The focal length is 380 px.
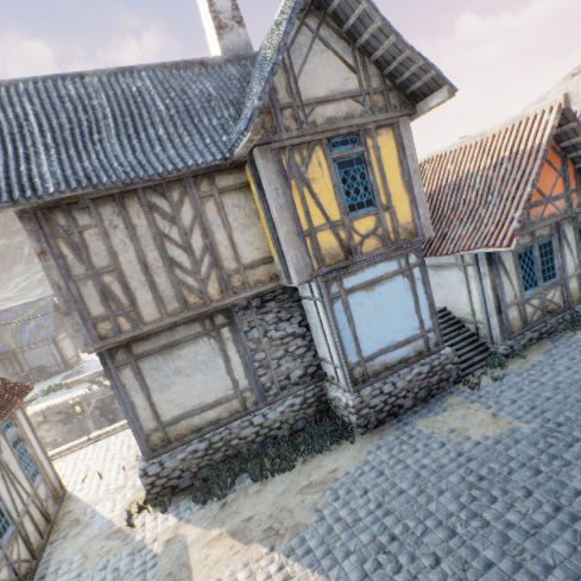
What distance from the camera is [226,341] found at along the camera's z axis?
963 centimetres

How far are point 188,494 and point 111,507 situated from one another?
2.19 metres

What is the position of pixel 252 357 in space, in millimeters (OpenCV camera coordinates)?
(-958, 1761, 9863)

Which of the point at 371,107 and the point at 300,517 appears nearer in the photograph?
the point at 300,517

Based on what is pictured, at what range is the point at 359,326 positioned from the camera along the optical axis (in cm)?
915

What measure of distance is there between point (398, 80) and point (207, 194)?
519cm

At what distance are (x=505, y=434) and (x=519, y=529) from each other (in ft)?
8.03

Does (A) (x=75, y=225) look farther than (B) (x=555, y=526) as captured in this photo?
Yes

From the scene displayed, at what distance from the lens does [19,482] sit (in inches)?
347

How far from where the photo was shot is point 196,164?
8210 millimetres

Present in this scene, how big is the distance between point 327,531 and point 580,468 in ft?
14.6

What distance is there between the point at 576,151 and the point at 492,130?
7.49ft

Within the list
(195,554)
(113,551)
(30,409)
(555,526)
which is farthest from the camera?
(30,409)

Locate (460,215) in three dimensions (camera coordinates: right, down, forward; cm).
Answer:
(507, -219, 1118)

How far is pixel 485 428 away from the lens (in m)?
7.73

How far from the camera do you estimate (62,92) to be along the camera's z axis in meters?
9.43

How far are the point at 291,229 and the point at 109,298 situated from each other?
410 cm

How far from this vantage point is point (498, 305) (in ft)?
34.4

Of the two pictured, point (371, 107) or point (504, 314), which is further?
point (504, 314)

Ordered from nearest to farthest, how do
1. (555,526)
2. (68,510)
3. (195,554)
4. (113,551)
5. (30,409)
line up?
(555,526) < (195,554) < (113,551) < (68,510) < (30,409)

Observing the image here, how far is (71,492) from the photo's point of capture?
10.9m

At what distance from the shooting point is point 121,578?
6.90m

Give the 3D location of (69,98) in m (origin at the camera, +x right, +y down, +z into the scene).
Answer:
(-4.91, -4.26, 9.29)
